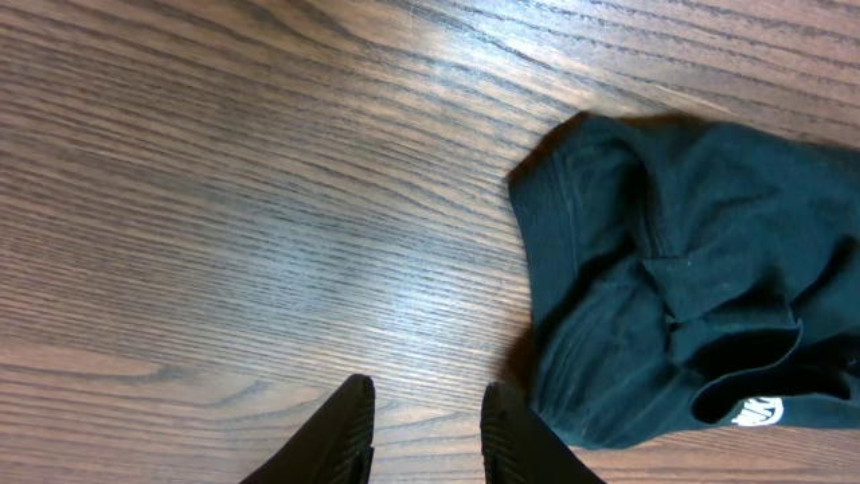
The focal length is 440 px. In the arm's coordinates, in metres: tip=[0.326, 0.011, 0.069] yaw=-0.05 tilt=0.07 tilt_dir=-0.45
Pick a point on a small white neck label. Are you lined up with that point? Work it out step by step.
Small white neck label: pixel (759, 414)
Where the gripper would land: (415, 236)
Gap right in the picture ≈ 0.165 m
Gap up in the picture ≈ -0.093 m
Picture right, in the arm's axes = (cos(yaw), sin(yaw)) = (cos(-0.05), sin(-0.05)) = (0.999, -0.050)
Picture up, in the arm's axes = (-sin(yaw), cos(yaw)) = (0.050, 0.999)
Move = gap right × picture right + gap up × picture up = 0.165 × (0.999, -0.050) + (-0.093) × (0.050, 0.999) = (0.160, -0.101) m
Target = tip + move = (0.326, 0.011) + (0.160, -0.101) = (0.486, -0.090) m
Distance to move = √(0.160² + (-0.101)²) = 0.189 m
Lined up (within 0.02 m)? 0.189 ≥ 0.02, so no
